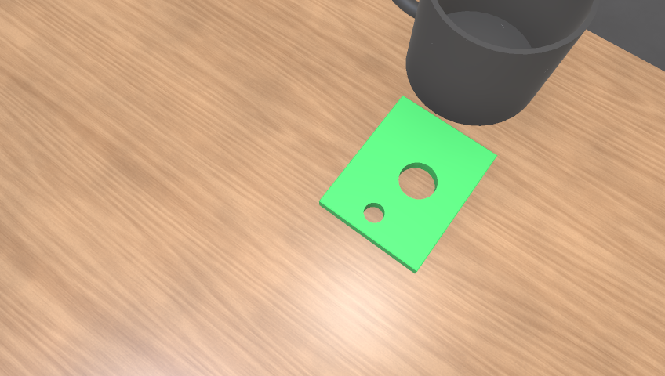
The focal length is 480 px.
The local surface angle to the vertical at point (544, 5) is 0 degrees.
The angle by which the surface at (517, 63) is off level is 90 degrees.
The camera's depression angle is 71 degrees.
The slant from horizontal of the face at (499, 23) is 1 degree.
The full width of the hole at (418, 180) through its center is 2.3 centimetres.
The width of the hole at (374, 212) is 1.2 centimetres.
